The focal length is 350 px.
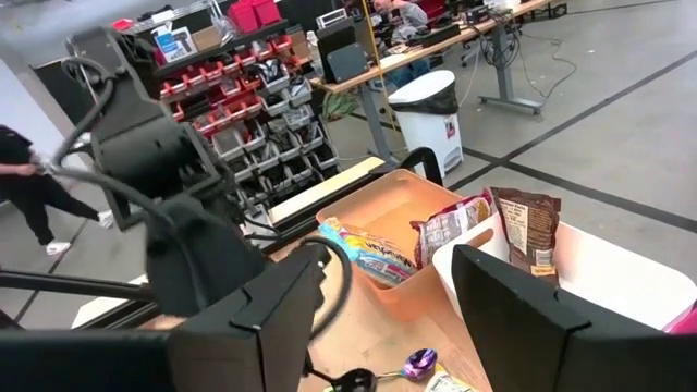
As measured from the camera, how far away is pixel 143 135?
0.879ft

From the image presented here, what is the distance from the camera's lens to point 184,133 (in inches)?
10.83

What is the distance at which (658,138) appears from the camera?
6.434ft

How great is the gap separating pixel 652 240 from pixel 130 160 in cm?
183.1

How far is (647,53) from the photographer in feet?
9.547

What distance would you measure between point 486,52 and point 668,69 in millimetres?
1295

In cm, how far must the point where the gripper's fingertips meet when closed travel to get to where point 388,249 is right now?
35.1

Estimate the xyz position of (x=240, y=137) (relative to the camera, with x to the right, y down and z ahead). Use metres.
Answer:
(-0.668, -0.366, 2.127)

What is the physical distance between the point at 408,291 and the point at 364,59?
2.068m

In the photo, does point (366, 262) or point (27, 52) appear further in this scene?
point (27, 52)

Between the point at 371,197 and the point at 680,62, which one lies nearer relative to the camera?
the point at 371,197

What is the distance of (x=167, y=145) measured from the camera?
26.7 centimetres

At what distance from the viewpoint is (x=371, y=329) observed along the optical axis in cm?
44.8

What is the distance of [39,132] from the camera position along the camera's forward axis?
14.455ft

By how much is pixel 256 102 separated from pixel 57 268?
2.696 meters

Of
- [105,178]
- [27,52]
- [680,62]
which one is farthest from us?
[27,52]

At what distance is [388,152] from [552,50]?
8.102 feet

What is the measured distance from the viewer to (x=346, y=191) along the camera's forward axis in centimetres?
76.2

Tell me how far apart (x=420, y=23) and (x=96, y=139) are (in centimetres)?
318.6

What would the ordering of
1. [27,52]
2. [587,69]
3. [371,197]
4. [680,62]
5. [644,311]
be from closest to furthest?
[644,311] → [371,197] → [680,62] → [587,69] → [27,52]

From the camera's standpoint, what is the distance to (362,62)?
87.87 inches

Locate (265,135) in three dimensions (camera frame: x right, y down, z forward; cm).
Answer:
(-52.4, -38.6, 216.5)

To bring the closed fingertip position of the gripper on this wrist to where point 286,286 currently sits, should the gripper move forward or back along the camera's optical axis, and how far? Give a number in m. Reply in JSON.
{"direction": "back", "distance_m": 0.035}

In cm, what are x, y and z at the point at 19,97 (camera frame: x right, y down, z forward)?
(-403.8, -122.8, 423.5)

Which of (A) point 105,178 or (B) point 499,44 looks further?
(B) point 499,44

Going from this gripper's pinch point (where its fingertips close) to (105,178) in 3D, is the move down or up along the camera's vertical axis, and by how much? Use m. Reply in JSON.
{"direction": "up", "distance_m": 0.033}

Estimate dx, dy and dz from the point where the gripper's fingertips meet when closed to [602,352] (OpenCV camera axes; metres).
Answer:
(0.026, 0.004, -0.059)
